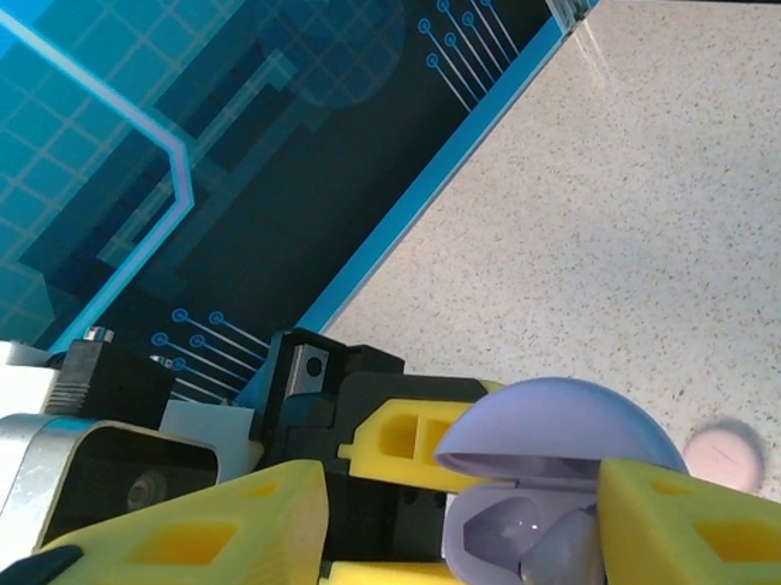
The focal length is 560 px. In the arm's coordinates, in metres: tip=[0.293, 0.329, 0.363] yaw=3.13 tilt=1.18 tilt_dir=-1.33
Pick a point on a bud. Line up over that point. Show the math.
Bud: pixel (562, 565)
Spot straight below the gripper: (486, 500)
Error right in the image: about 0.012 m
Error up in the image: about -0.012 m
Image right, in the arm's axes = (cos(yaw), sin(yaw)) = (cos(3.13), sin(3.13)) = (-1.000, 0.012)
Image up, in the arm's axes = (-sin(yaw), cos(yaw)) = (-0.012, -1.000)
Move = error right * image right + error up * image up = 0.012 * (-1.000, 0.012) + (-0.012) * (-0.012, -1.000) = (-0.012, 0.012) m
Target = tip + move = (0.293, 0.329) + (-0.012, 0.012) = (0.281, 0.341) m
Distance to move = sqrt((-0.012)^2 + 0.012^2) = 0.017 m
Lined up to begin with (within 0.02 m)? 0.017 < 0.02, so yes
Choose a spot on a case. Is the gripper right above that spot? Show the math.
Case: pixel (555, 502)
Spot straight below the gripper: (486, 500)
Error right in the image: about 0.012 m
Error up in the image: about -0.002 m
Image right, in the arm's axes = (cos(yaw), sin(yaw)) = (cos(3.13), sin(3.13)) = (-1.000, 0.012)
Image up, in the arm's axes = (-sin(yaw), cos(yaw)) = (-0.012, -1.000)
Move = error right * image right + error up * image up = 0.012 * (-1.000, 0.012) + (-0.002) * (-0.012, -1.000) = (-0.012, 0.002) m
Target = tip + move = (0.293, 0.329) + (-0.012, 0.002) = (0.281, 0.331) m
Distance to move = sqrt((-0.012)^2 + 0.002^2) = 0.012 m
Lined up (within 0.02 m)? 0.012 < 0.02, so yes
